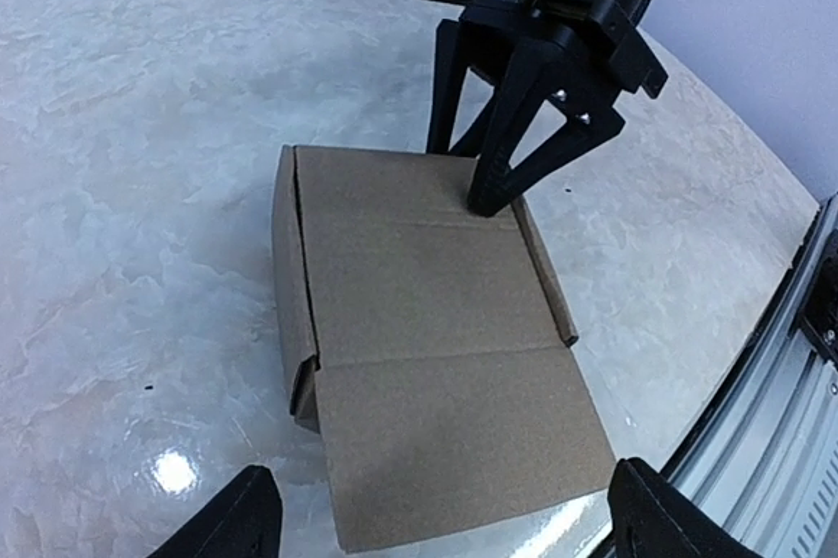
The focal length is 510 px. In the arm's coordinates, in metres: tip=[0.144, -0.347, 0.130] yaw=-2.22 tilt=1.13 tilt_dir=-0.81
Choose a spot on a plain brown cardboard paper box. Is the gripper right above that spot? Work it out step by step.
Plain brown cardboard paper box: at (424, 317)
Going straight down, the gripper lands at: (382, 517)
Error right in the picture ≈ 0.014 m
Error up in the picture ≈ 0.073 m
Picture right, in the arm's axes = (cos(yaw), sin(yaw)) = (cos(-2.22), sin(-2.22)) = (-0.605, -0.797)
Picture up, in the arm's axes = (-sin(yaw), cos(yaw)) = (0.797, -0.605)
Move = error right · picture right + error up · picture up = 0.014 · (-0.605, -0.797) + 0.073 · (0.797, -0.605) = (0.050, -0.055) m
Goal = tip + move = (0.144, -0.347) + (0.050, -0.055) = (0.194, -0.402) m
Distance to move = √(0.050² + (-0.055)²) = 0.074 m
Lined up (within 0.02 m)? 0.074 ≥ 0.02, so no
